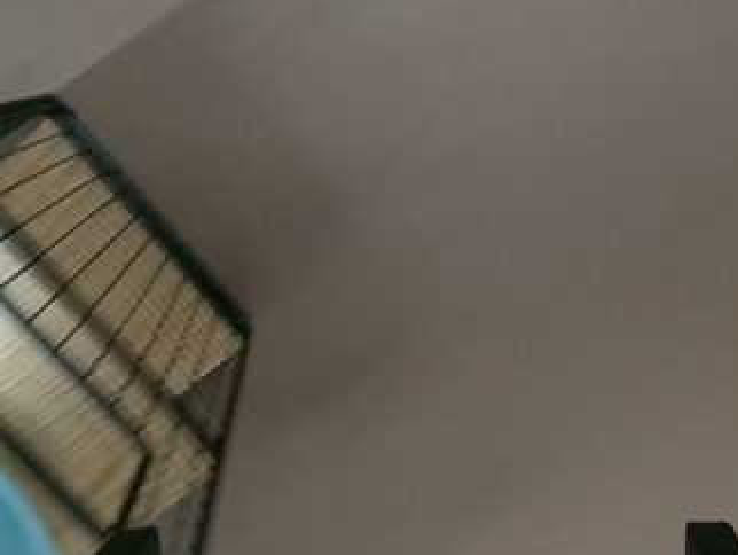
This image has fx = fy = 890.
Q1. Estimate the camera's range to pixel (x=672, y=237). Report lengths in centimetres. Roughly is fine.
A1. 49

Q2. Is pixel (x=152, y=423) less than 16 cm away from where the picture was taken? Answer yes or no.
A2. no

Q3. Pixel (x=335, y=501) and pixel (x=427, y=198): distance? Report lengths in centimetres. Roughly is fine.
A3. 18

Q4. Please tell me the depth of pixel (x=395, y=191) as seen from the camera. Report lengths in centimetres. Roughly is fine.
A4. 48

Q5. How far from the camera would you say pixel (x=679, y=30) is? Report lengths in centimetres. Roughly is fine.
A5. 46

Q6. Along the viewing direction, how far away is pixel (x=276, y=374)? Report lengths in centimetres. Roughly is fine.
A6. 50

